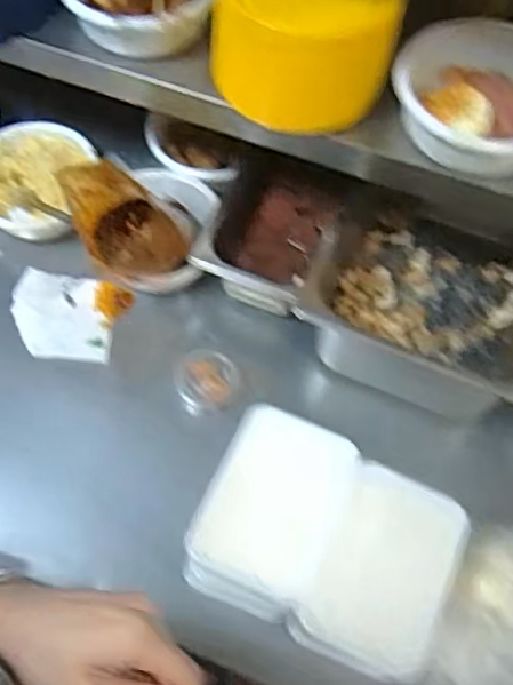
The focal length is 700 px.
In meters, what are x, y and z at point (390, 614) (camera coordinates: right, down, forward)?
(0.120, 0.247, 0.620)

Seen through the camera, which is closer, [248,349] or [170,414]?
[170,414]

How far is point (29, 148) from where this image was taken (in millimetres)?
960

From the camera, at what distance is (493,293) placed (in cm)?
92.0

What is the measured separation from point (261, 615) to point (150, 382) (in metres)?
0.310

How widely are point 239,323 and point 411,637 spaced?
439 mm

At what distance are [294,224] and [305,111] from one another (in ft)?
0.747

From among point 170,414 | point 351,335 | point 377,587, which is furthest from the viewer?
point 170,414

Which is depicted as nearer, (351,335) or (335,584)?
(335,584)

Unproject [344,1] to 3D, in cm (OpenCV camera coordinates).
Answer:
(7.7, -30.2, 66.2)

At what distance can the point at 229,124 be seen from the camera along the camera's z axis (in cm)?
75.5

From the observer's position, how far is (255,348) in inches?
35.21

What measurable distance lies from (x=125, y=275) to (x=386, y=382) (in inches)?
13.41

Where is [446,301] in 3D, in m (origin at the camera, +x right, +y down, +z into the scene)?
(0.238, -0.049, 0.911)

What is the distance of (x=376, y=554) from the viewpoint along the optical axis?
24.80 inches

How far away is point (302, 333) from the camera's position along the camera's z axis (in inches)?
34.72

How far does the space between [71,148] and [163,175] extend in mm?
137

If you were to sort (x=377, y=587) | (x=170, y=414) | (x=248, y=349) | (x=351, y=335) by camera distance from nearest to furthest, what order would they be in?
(x=377, y=587), (x=351, y=335), (x=170, y=414), (x=248, y=349)

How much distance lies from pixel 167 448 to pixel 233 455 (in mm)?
145

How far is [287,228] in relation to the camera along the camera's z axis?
0.911 m

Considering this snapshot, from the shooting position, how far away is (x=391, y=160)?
725mm

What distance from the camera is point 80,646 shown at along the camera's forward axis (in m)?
0.387
